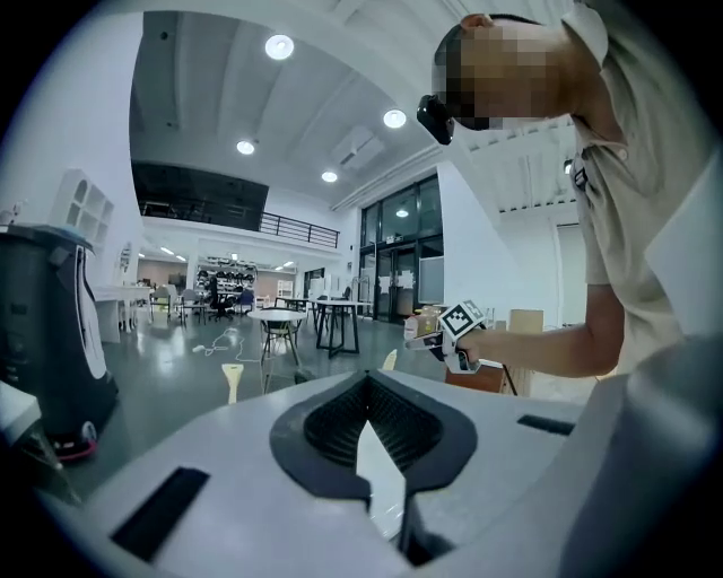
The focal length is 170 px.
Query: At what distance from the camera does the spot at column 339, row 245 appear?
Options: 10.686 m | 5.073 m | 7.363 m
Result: 7.363 m
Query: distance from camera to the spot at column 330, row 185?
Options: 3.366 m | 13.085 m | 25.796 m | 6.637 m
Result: 6.637 m
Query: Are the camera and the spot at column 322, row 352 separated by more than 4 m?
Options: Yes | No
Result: No
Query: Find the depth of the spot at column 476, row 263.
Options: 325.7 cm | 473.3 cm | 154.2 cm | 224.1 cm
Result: 325.7 cm
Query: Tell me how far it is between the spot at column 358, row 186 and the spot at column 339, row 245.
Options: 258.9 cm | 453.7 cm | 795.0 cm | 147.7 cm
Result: 258.9 cm
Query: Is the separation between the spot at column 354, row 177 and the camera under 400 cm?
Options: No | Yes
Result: No
